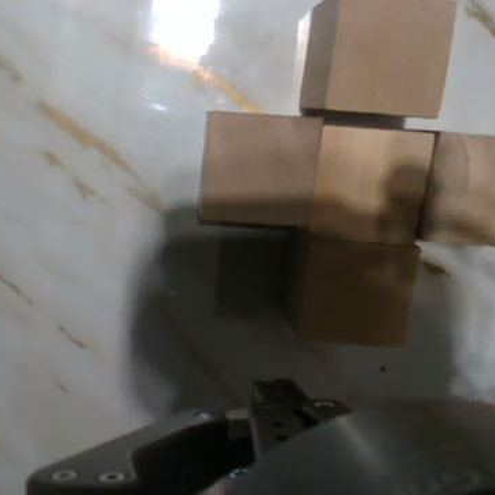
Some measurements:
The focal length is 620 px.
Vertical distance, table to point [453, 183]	5.9 centimetres
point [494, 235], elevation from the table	6.1 centimetres
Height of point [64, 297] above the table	0.0 centimetres
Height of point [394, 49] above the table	6.1 centimetres
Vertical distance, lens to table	38.8 centimetres
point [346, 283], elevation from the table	5.9 centimetres
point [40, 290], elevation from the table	0.0 centimetres
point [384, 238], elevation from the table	5.9 centimetres
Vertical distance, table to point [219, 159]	6.0 centimetres
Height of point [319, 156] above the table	6.0 centimetres
